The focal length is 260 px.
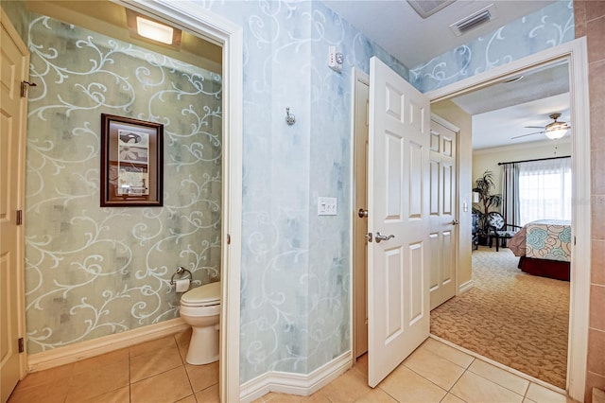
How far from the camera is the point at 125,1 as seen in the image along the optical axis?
1.11m

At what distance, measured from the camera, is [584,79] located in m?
1.41

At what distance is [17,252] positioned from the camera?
5.06 feet

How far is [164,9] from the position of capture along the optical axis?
1.17m

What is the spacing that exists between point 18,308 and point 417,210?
2654 mm

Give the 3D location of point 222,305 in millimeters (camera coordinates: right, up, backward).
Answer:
(-433, -561, -1390)

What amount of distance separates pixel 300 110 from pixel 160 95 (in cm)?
139

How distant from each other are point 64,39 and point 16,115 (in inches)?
26.8

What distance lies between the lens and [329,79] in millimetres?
1570

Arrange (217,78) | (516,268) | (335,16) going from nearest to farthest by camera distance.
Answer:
(335,16) < (217,78) < (516,268)

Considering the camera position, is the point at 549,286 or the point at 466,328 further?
the point at 549,286

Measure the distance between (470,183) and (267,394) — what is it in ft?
10.4

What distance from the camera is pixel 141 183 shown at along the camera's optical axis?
2.06 m

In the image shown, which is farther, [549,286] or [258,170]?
[549,286]

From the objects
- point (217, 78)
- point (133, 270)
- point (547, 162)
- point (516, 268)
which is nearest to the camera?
point (133, 270)

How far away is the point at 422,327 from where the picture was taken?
1.97 metres

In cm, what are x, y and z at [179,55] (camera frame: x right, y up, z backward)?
(-103, 122, -214)

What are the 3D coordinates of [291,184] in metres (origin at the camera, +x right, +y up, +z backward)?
(-0.06, 0.10, -1.49)

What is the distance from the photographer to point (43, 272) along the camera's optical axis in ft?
5.59

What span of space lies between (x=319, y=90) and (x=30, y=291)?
7.36 ft

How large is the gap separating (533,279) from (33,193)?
561cm

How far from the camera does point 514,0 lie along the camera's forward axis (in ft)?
5.06

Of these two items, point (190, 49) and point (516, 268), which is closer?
point (190, 49)
